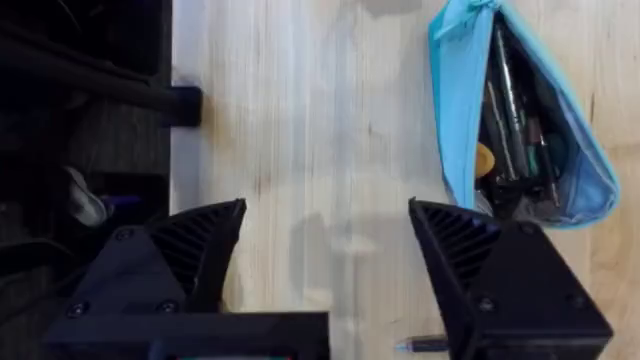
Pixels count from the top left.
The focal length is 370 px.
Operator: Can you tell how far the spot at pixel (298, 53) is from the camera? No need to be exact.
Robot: 41 centimeters
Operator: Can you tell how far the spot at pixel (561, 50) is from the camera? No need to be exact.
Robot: 36 centimeters
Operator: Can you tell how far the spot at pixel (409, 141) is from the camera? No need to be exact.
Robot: 39 centimeters
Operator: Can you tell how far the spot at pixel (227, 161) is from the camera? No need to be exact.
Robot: 43 centimeters
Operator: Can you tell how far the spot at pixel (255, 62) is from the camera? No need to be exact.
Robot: 42 centimeters
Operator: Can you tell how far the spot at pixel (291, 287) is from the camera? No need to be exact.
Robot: 42 centimeters
